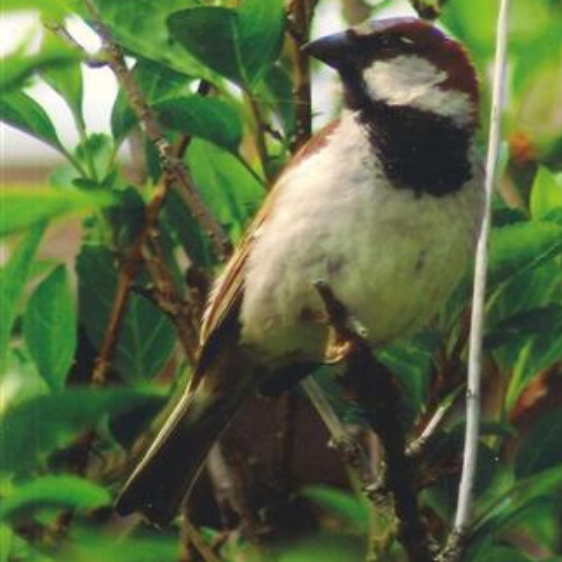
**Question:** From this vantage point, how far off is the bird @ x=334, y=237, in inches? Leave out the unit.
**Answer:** 20.6

